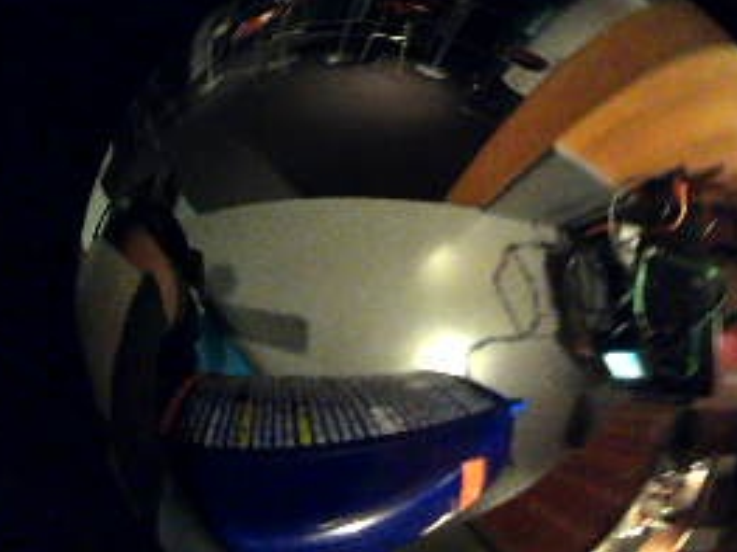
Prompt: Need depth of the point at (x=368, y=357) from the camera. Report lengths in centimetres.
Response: around 32.7 centimetres

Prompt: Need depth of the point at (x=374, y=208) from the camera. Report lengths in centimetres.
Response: around 38.5 centimetres

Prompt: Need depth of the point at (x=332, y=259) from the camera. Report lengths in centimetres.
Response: around 35.7 centimetres

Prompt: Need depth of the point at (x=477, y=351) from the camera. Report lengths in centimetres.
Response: around 34.5 centimetres

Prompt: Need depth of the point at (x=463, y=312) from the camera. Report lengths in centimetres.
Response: around 35.9 centimetres

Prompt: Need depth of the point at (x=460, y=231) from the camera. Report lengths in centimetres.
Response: around 39.5 centimetres

